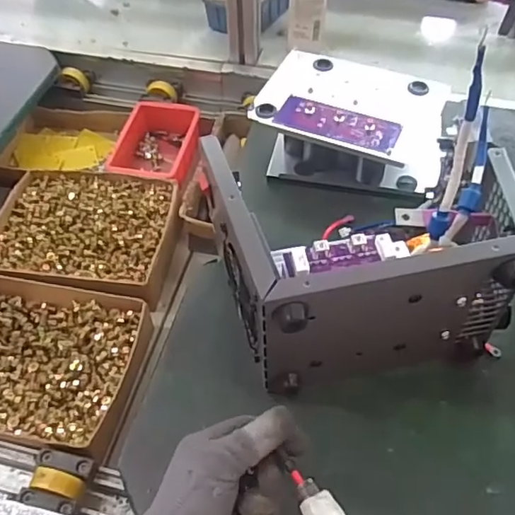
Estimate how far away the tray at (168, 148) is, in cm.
77.4
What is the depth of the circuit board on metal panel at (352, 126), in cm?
65.1
